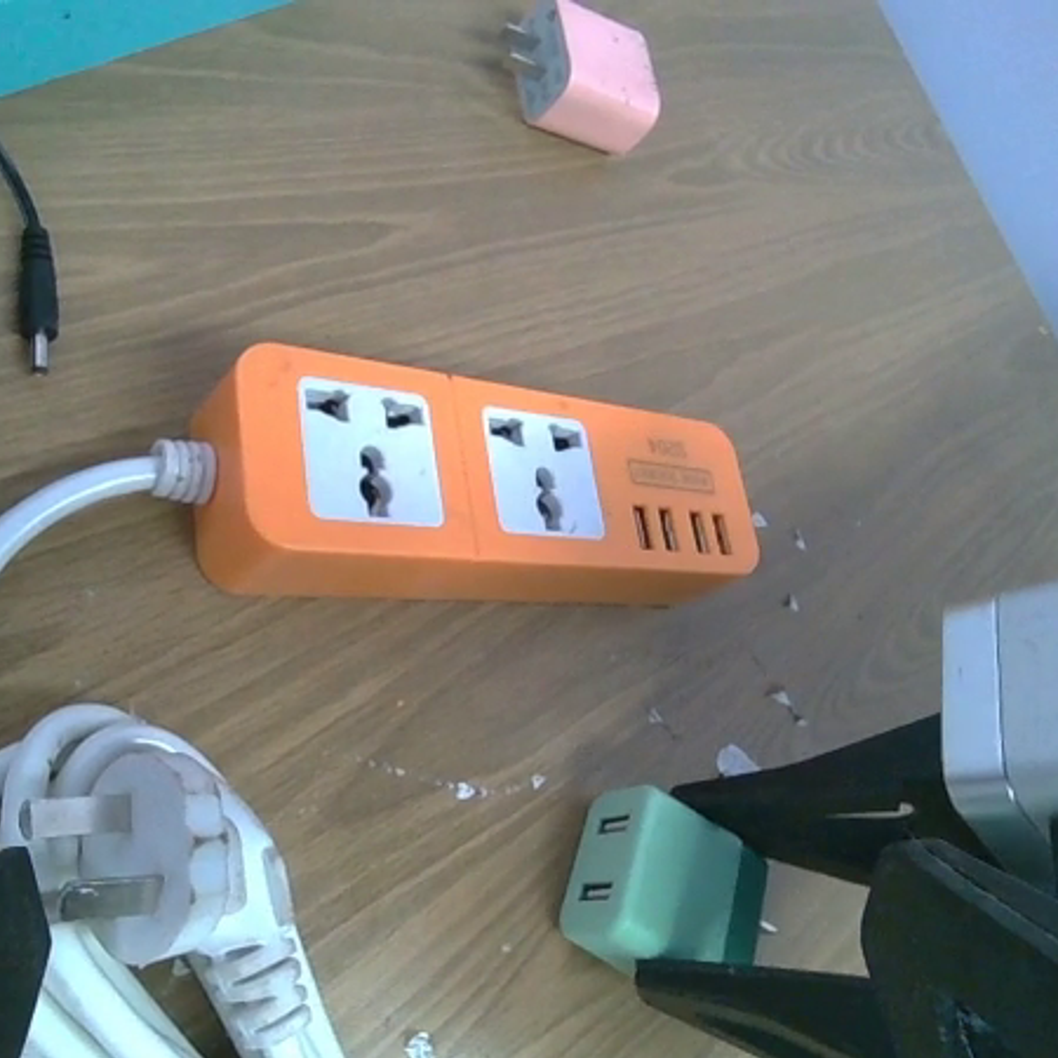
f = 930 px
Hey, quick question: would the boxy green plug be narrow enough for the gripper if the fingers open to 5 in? Yes
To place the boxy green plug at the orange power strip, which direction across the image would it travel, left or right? left
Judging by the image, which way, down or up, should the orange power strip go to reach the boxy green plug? down
